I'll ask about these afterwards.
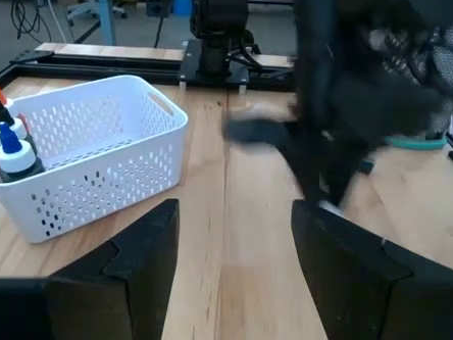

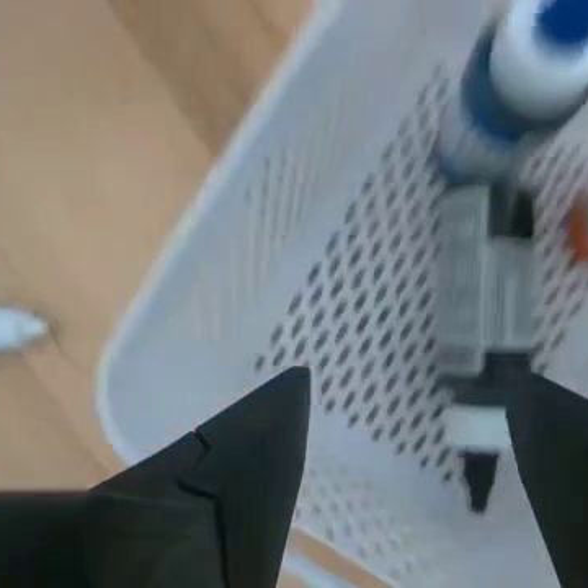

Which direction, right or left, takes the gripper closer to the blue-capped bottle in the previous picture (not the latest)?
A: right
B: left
B: left
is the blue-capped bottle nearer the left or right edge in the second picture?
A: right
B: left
A: right
